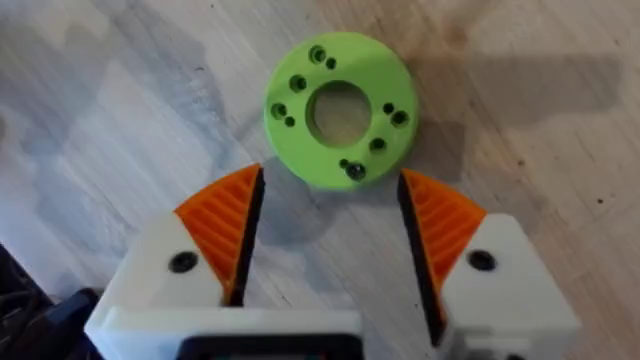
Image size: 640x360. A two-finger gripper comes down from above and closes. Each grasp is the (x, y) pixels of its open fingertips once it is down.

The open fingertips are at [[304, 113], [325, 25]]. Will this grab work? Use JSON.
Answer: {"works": false, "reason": "finger_hits_object"}

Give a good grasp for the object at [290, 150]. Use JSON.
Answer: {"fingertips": [[289, 33], [338, 108]]}

